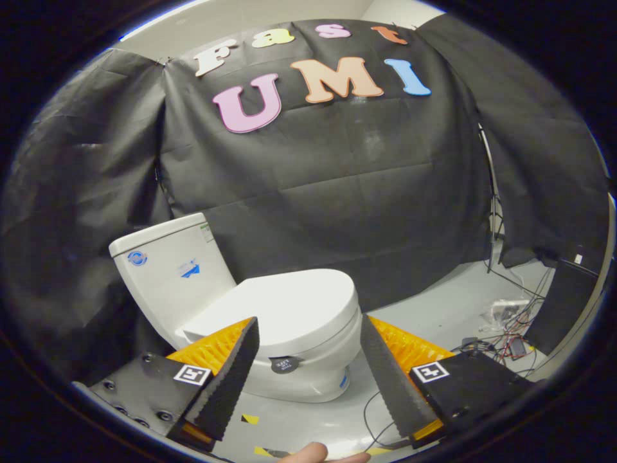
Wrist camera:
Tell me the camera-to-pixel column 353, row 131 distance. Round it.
roughly 72 cm

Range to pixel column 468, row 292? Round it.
roughly 74 cm

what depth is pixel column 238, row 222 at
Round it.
roughly 84 cm

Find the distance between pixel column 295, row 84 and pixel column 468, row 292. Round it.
roughly 131 cm

